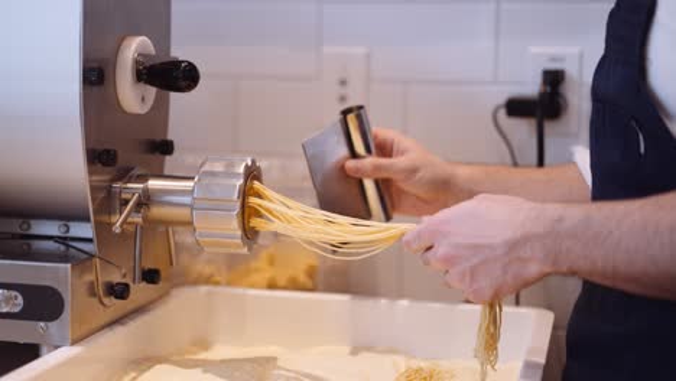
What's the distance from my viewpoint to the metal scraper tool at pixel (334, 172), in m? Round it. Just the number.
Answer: 1.5
